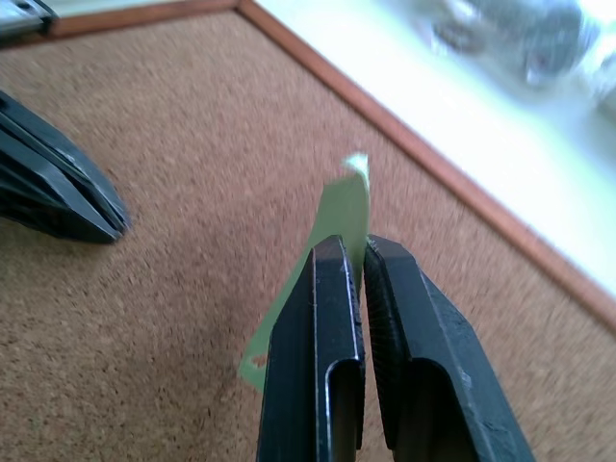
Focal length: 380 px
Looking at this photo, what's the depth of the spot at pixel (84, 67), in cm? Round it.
It's about 19 cm away.
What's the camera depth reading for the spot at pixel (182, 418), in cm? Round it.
It's 11 cm away.
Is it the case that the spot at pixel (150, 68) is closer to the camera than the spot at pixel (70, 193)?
no
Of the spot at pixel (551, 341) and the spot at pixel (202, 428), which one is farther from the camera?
Looks like the spot at pixel (551, 341).
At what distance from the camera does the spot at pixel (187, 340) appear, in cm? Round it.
13 cm from the camera.
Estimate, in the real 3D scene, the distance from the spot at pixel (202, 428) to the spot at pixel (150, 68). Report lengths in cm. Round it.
Somewhere around 18 cm.
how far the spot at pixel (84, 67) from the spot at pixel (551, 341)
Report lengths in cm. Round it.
Roughly 26 cm.
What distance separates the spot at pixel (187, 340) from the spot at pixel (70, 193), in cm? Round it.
Just about 6 cm.
